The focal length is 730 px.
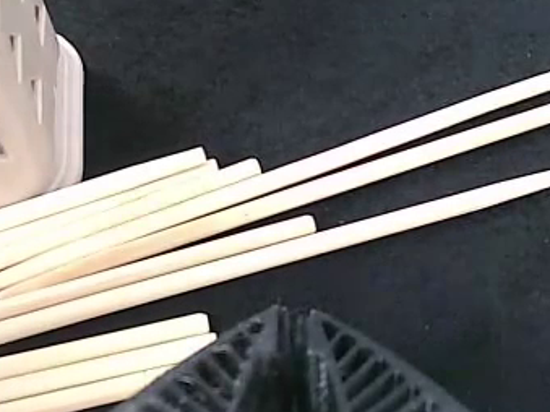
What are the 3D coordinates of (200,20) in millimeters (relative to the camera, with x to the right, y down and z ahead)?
(-23, -59, 236)

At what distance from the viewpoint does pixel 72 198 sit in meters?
0.202

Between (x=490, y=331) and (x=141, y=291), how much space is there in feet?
0.296

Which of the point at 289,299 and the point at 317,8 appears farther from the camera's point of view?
the point at 317,8

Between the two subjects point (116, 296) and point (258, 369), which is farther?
point (116, 296)

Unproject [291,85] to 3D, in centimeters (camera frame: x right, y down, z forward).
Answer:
(0.5, -3.7, 22.2)

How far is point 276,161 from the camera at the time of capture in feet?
0.693

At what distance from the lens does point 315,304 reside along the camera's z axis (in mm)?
192

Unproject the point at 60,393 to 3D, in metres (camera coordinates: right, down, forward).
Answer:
(-0.051, 0.045, 0.183)

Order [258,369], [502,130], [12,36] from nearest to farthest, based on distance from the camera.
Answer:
[258,369], [12,36], [502,130]

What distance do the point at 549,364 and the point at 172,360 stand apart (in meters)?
0.094

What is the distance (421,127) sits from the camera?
209mm

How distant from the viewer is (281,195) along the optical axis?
202 millimetres

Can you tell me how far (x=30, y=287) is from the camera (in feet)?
0.637

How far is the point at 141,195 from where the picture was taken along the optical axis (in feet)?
0.661

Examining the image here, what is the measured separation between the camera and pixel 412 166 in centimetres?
20.4

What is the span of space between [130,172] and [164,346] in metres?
0.048

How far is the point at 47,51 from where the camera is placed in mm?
201

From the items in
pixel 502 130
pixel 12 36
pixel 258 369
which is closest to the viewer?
pixel 258 369

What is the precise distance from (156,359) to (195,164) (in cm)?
5.3

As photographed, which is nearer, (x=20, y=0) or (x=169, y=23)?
(x=20, y=0)

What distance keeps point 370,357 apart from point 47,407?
0.322 ft

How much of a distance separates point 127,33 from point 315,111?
0.066 metres
